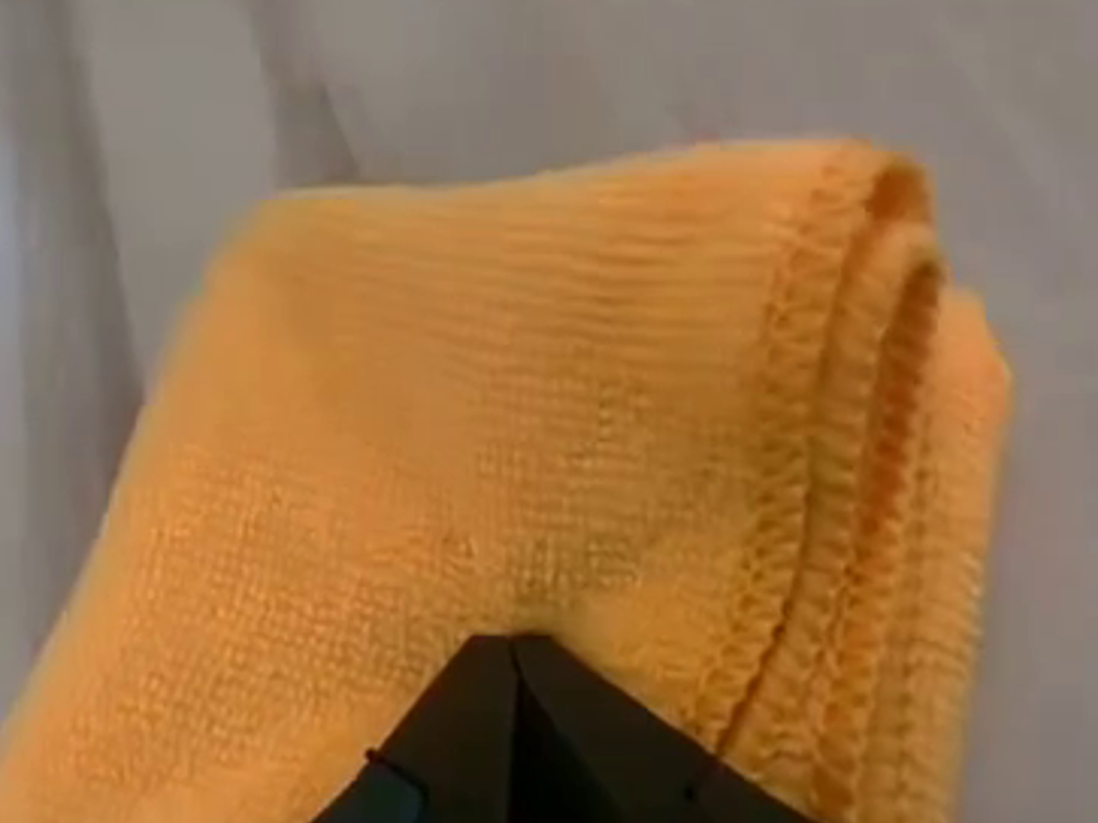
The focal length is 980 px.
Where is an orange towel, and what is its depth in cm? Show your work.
Position in the image: (582, 406)
Edges: (110, 513), (987, 505)
Span in pixels = sqrt((987 - 110)**2 + (513 - 505)**2) = 877 px
True span ~ 10.6 cm
Depth = focal length * true span / span in pixels = 980 * 10.6 / 877 = 11.8 cm
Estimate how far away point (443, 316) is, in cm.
12.1
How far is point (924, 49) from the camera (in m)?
0.13
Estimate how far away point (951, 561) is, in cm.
9.8
